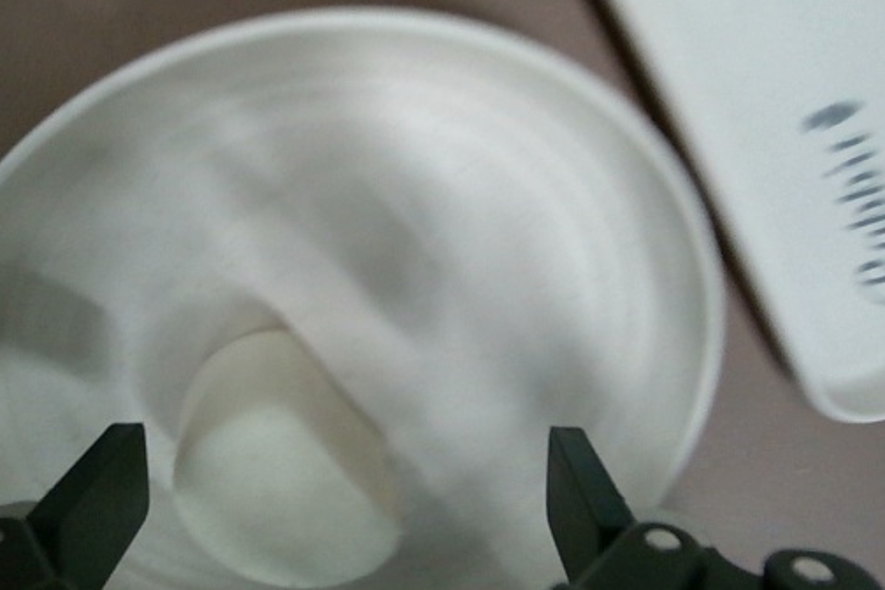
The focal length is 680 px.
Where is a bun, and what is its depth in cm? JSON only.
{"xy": [283, 485], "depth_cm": 15.7}
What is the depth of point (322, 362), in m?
0.189
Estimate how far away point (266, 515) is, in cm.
15.8
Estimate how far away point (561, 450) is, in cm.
13.9
